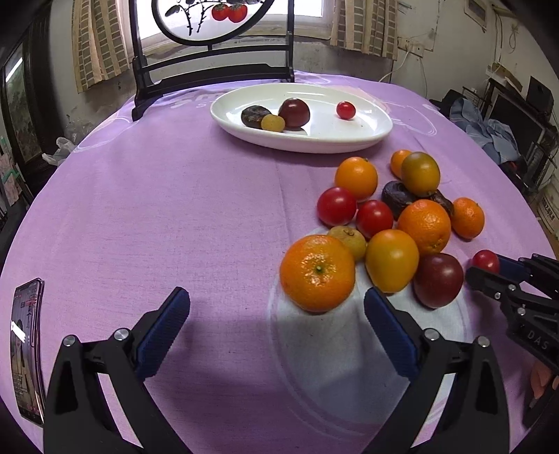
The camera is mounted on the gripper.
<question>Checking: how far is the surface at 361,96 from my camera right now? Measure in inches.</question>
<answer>around 14.3 in</answer>
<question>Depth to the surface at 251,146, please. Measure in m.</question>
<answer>around 0.235 m</answer>
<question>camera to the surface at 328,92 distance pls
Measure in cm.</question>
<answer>around 32.8 cm</answer>
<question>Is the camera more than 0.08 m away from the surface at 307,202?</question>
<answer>yes</answer>
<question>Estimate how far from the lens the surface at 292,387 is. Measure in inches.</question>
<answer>around 3.7 in</answer>
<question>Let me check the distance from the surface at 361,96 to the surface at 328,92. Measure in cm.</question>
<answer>around 9.6 cm</answer>
